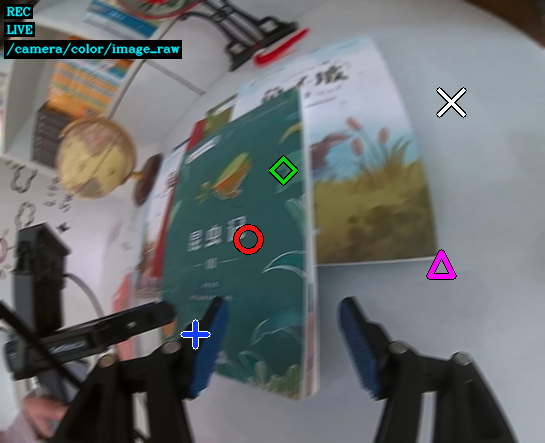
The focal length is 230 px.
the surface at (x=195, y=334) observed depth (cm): 8.5
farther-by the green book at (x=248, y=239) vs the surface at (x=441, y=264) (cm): 5.3
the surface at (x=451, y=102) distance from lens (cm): 11.2
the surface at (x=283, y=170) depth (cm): 15.2
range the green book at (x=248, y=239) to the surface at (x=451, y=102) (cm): 17.9
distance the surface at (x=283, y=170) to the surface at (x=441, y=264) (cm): 11.3
